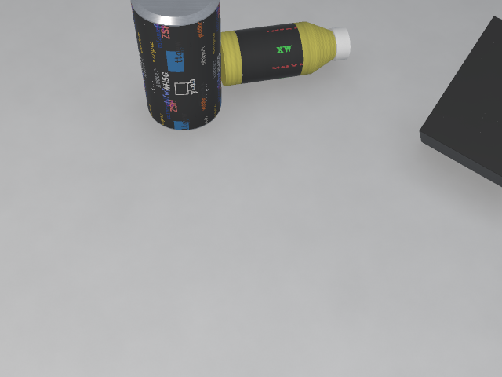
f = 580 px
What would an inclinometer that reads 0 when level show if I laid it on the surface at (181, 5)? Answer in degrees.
0°
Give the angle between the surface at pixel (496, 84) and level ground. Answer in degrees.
34°
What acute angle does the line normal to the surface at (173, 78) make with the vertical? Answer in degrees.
90°
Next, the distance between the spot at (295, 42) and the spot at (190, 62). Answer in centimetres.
12 cm
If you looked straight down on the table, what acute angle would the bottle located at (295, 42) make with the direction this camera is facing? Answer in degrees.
74°
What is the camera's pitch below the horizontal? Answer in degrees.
55°
